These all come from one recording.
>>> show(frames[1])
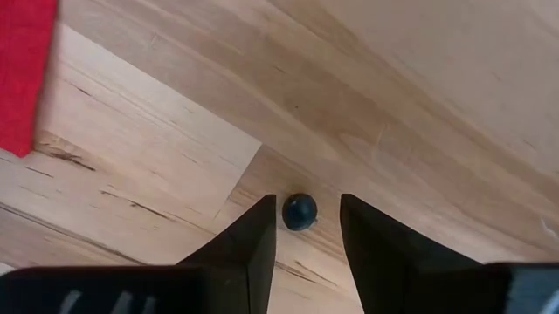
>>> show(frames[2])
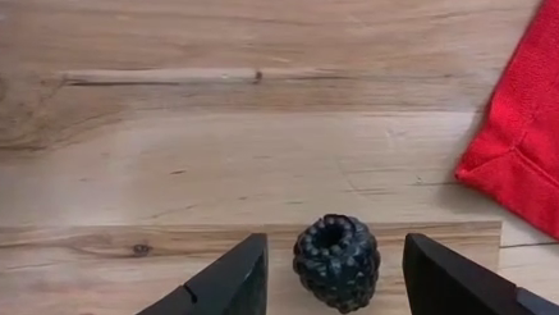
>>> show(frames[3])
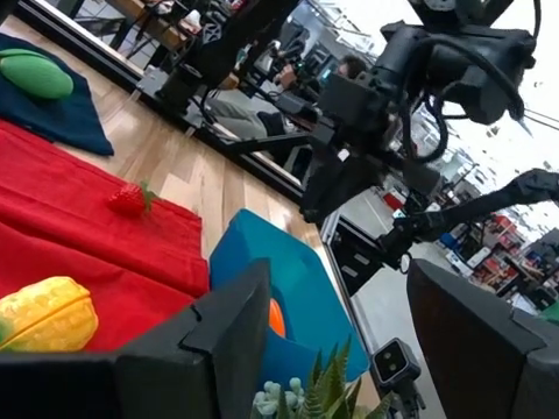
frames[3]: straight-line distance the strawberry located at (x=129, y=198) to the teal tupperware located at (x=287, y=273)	20.7 cm
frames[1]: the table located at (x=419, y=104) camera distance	10.7 cm
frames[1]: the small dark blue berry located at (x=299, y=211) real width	1.5 cm
